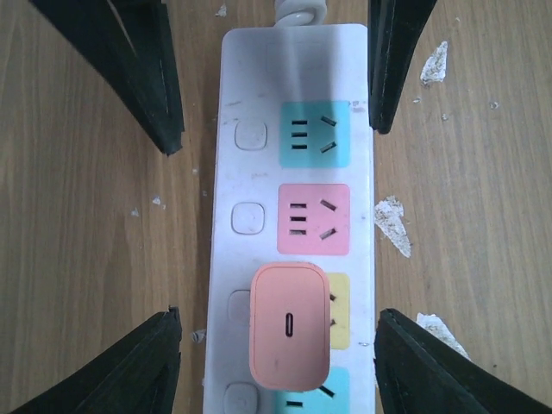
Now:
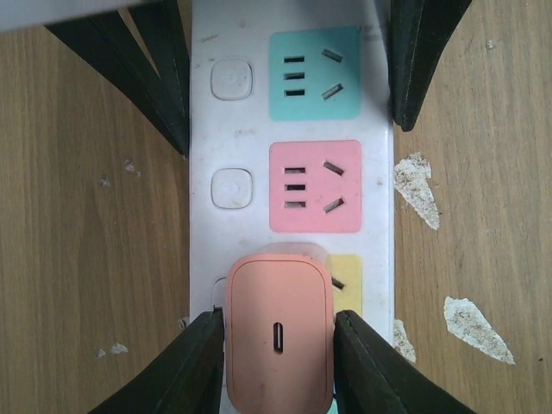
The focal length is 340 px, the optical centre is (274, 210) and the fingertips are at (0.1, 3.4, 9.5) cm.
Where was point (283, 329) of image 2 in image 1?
[293, 319]
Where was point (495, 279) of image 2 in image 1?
[456, 298]
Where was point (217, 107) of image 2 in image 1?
[239, 155]
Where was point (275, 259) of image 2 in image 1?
[288, 266]
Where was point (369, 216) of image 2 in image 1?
[355, 242]
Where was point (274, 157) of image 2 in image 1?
[282, 195]
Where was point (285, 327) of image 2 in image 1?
[294, 317]
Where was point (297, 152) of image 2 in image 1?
[300, 191]
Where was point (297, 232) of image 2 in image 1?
[299, 254]
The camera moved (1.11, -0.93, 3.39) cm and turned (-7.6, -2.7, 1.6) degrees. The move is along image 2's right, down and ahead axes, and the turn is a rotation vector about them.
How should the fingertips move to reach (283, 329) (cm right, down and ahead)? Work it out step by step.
In image 1: (293, 319)
Lens distortion: small
Corrected for the turn = (293, 319) rotated by (7.6, 2.7, -1.6) degrees = (311, 271)
Disparity in y = 271 - 329 = -58 px
Pixels from centre = 271 - 210 = 61 px
Depth = (focal length * move down - pixels from centre * move ahead) / disparity = (340 * (-0.93) - 61 * 3.39) / (-58) = (-316.2 - 206.79) / (-58) = -522.99 / (-58) = 9.0 cm
Right of the camera = (x - centre x) * depth / focal length = (283 - 274) * 9.0 / 340 = 0.2 cm
Down from the camera = (y - centre y) * depth / focal length = (329 - 210) * 9.0 / 340 = 3.1 cm
From the fingertips = (right, down, depth) - fingertips = (0.2, 3.1, 9.0) - (0.1, 3.4, 9.5) = (0.1, -0.3, -0.5) cm
Between the fingers? yes
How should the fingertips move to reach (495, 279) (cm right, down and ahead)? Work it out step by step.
In image 1: (456, 298)
Lens distortion: small
Corrected for the turn = (456, 298) rotated by (7.6, 2.7, -1.6) degrees = (474, 248)
Disparity in y = 248 - 279 = -31 px
Pixels from centre = 248 - 210 = 38 px
Depth = (focal length * move down - pixels from centre * move ahead) / disparity = (340 * (-0.93) - 38 * 3.39) / (-31) = (-316.2 - 128.82) / (-31) = -445.02 / (-31) = 14.4 cm
Right of the camera = (x - centre x) * depth / focal length = (495 - 274) * 14.4 / 340 = 9.4 cm
Down from the camera = (y - centre y) * depth / focal length = (279 - 210) * 14.4 / 340 = 2.9 cm
From the fingertips = (right, down, depth) - fingertips = (9.4, 2.9, 14.4) - (0.1, 3.4, 9.5) = (9.3, -0.5, 4.9) cm
Between the fingers? no
